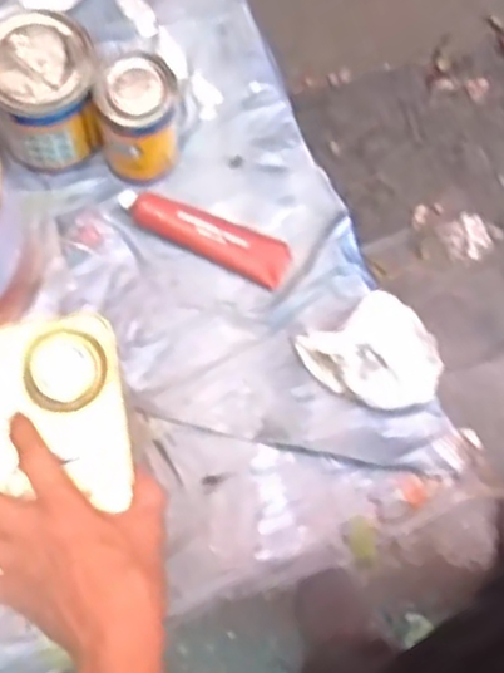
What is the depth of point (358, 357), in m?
0.81
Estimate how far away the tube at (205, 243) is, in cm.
87.3
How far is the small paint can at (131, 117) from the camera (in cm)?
84.0
